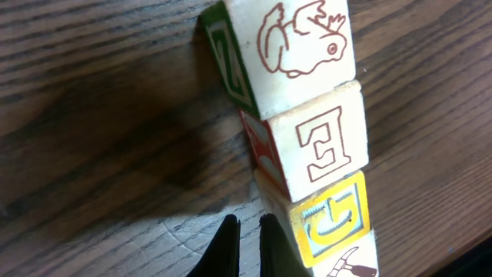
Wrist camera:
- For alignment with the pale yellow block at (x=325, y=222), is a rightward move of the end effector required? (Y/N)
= Y
